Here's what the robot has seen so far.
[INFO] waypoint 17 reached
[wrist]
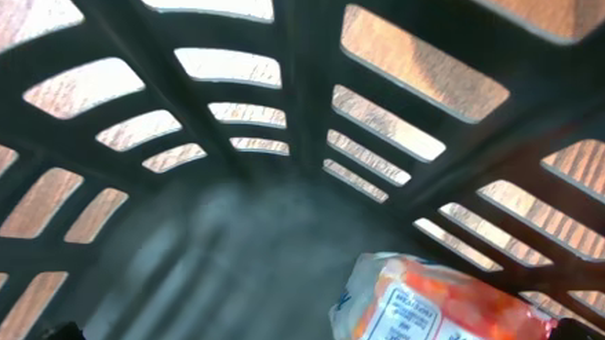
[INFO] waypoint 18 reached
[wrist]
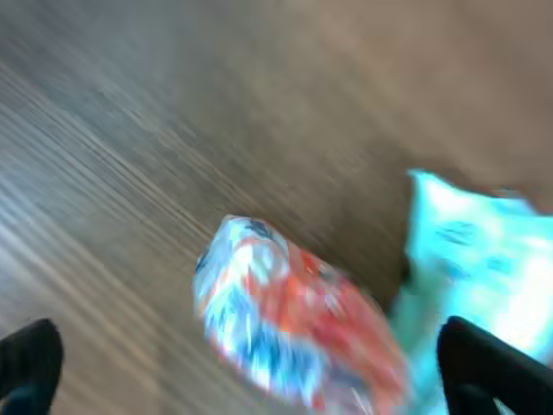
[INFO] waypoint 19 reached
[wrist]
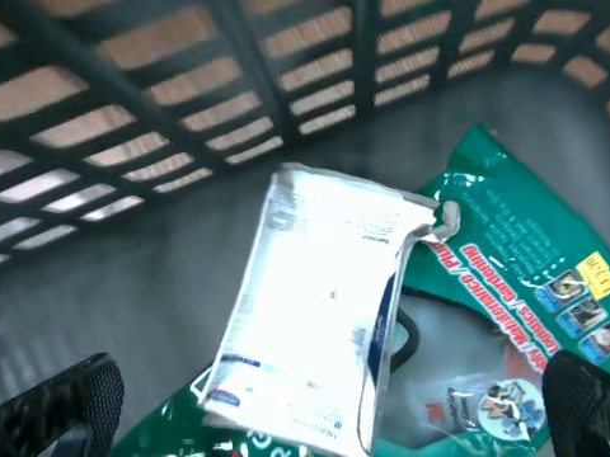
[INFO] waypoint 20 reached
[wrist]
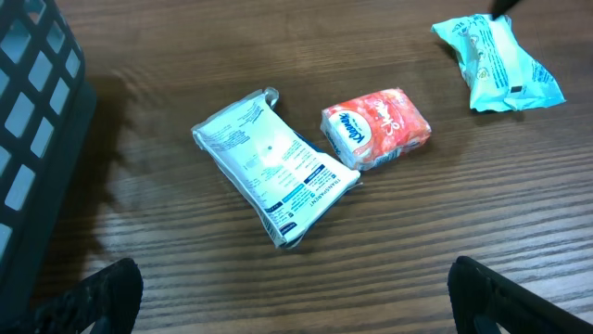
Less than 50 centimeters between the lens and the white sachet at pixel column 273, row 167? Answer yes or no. Yes.
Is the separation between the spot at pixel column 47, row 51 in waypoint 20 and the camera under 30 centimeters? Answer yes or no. Yes.
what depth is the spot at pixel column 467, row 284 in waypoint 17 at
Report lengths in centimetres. Approx. 10.0 centimeters.
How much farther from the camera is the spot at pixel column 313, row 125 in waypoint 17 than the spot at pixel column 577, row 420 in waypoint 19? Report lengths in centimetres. 3.6 centimeters.
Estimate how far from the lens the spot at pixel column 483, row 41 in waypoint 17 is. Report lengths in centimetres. Approx. 5.4 centimeters.
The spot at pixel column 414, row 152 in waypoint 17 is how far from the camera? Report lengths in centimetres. Approx. 9.4 centimeters.
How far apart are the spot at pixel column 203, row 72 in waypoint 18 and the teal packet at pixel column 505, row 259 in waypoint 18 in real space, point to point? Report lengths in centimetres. Approx. 13.2 centimeters.
